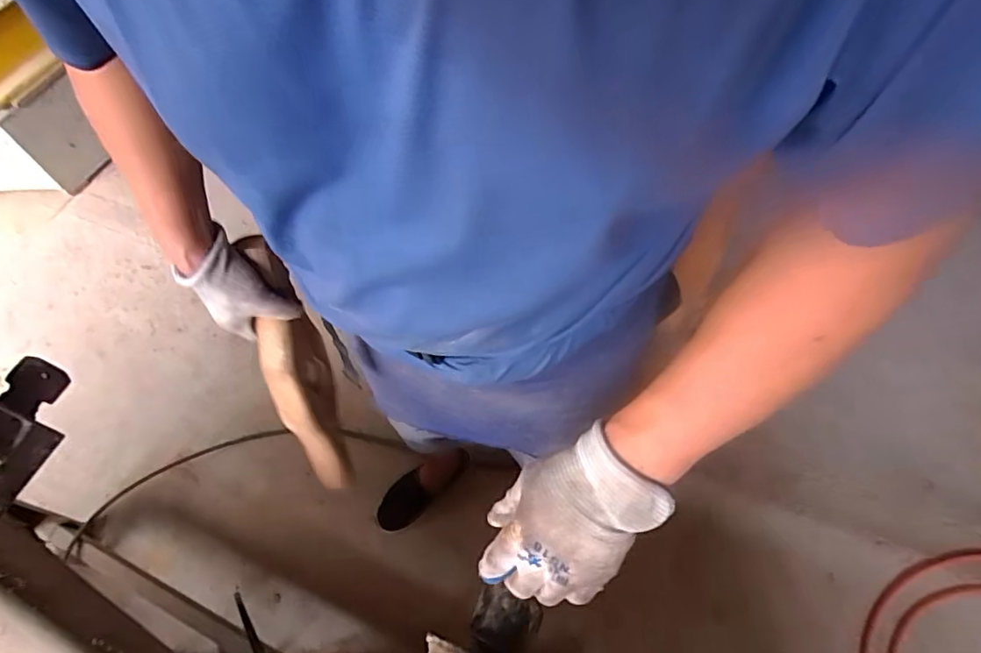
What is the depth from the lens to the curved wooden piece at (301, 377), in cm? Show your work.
Edges: (255, 235), (332, 489)
True span across the view ≈ 35.1 cm
Span in the image = √((332 - 255)² + (489 - 235)²) = 265 px
Focal length ≈ 550 px
Depth = focal length · true span / span in the image = 550 · 35.1 / 265 = 72.8 cm
